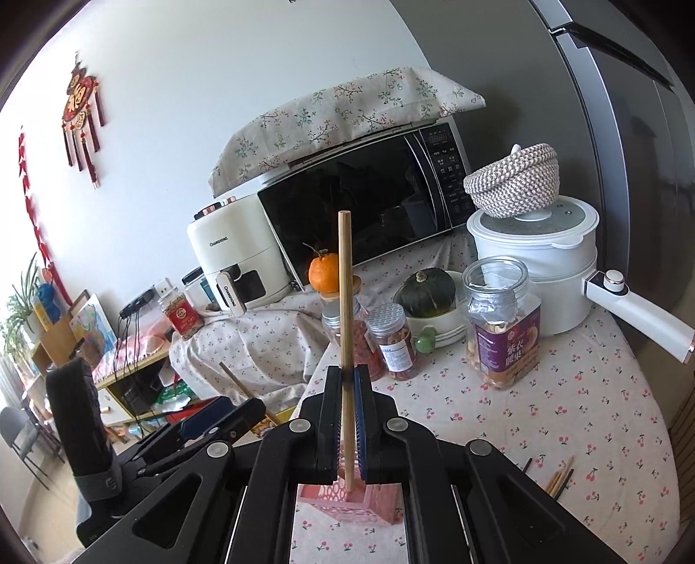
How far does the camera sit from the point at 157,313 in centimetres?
90.6

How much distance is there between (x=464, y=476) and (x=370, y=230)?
0.544m

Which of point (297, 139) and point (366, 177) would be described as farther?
point (366, 177)

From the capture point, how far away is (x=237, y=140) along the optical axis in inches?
16.66

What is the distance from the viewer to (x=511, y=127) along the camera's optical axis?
0.451 m

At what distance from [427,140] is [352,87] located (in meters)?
0.193

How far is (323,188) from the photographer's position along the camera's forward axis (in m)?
0.509

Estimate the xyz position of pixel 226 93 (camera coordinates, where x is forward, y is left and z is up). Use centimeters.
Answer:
(61.7, 41.5, 71.2)

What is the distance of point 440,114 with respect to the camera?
42.5 cm

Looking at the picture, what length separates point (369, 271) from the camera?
0.630 metres

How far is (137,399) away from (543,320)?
51.56 inches

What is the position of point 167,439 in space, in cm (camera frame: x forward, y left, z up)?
(15.8, 14.7, -10.8)

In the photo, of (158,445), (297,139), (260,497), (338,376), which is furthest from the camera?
(297,139)

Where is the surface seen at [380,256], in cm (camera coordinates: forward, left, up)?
(59.2, -7.0, 10.9)

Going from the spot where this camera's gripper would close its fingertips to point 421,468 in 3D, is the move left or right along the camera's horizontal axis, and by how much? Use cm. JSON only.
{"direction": "right", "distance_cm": 1.8}

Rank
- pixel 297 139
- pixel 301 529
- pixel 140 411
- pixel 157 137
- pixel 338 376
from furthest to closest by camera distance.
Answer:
pixel 140 411 > pixel 157 137 > pixel 297 139 > pixel 301 529 > pixel 338 376

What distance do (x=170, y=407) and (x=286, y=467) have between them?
101.6cm

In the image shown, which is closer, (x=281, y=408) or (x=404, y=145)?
(x=404, y=145)

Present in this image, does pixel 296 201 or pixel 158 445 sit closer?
pixel 158 445

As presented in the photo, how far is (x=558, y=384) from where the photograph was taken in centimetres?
27.8

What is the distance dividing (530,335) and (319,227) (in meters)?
0.444

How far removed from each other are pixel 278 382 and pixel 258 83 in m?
0.955

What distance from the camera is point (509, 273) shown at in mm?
285

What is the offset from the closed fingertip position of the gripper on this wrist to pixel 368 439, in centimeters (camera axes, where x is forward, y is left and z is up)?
(-5.2, -0.5, -0.6)

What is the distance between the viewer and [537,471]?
0.203 meters

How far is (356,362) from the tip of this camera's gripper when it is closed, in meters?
0.298

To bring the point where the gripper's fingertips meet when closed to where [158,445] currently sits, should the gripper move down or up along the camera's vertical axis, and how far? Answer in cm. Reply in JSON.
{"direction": "down", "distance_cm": 7.4}
